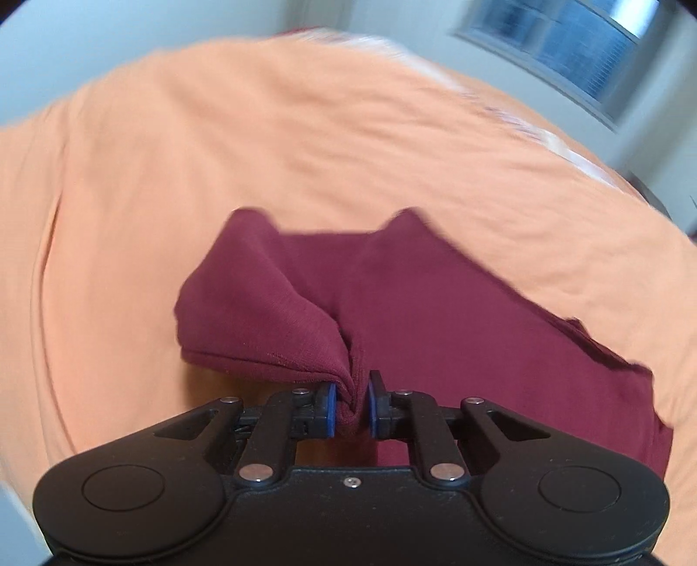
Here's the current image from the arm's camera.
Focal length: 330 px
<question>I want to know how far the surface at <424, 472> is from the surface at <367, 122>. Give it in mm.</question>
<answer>430 millimeters</answer>
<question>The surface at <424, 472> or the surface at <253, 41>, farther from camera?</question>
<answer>The surface at <253, 41></answer>
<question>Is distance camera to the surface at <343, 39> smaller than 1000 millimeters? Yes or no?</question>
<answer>Yes</answer>
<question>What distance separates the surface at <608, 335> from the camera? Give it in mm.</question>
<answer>326 millimeters</answer>
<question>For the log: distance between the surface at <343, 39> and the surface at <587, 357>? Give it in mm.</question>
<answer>669 millimeters</answer>
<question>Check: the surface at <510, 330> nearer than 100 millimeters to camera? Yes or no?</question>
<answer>No</answer>
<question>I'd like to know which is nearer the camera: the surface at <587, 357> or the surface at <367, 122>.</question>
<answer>The surface at <587, 357></answer>
